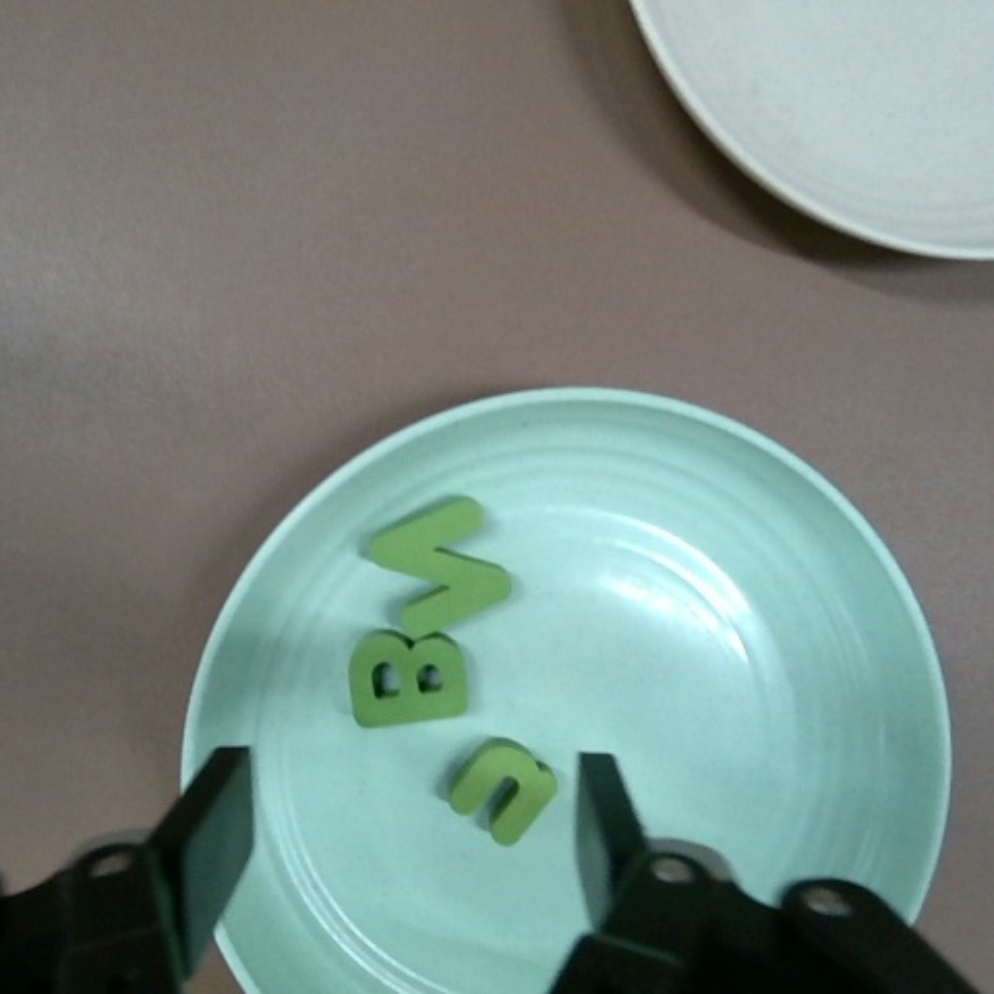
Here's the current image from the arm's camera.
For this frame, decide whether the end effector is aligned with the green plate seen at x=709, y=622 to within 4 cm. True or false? False.
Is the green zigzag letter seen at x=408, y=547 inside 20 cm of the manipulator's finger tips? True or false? True.
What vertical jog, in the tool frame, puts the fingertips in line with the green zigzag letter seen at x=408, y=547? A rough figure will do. Up: 5 cm.
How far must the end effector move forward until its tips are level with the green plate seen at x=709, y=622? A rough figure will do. 6 cm.
